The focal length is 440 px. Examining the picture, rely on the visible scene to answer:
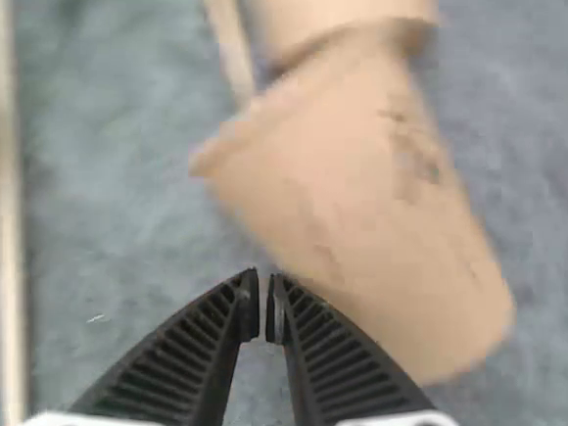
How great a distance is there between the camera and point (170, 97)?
0.163 m

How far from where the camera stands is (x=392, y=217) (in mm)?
123

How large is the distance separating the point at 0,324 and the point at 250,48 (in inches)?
5.08

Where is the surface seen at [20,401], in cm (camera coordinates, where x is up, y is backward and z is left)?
(-5.8, -13.7, 8.1)

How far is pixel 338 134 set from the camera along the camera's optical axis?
0.394 feet

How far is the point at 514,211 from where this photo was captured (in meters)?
0.184

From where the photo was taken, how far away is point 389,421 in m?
0.075

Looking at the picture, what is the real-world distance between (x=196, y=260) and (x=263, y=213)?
0.039 meters

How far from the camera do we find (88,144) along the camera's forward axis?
155 millimetres

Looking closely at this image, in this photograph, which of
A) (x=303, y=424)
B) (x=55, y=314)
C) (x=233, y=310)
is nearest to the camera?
(x=303, y=424)

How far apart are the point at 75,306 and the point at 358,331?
9.6cm

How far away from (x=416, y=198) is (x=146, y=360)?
8.1 centimetres

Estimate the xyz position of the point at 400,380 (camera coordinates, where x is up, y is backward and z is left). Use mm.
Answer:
(-34, -88, -23)

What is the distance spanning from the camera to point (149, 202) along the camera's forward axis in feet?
0.512

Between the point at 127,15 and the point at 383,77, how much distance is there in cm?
10.1

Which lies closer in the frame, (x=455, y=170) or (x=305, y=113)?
(x=305, y=113)

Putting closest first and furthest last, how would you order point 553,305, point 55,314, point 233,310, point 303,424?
point 303,424 < point 233,310 < point 55,314 < point 553,305

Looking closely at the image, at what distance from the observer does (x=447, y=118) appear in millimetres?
184

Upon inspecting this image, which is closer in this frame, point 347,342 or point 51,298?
point 347,342

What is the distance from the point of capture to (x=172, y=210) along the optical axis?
0.157 metres

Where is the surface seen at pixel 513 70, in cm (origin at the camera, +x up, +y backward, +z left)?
(6.3, -19.5, -10.1)

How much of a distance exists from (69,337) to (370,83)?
12.3 cm

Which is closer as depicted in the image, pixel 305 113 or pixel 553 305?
pixel 305 113
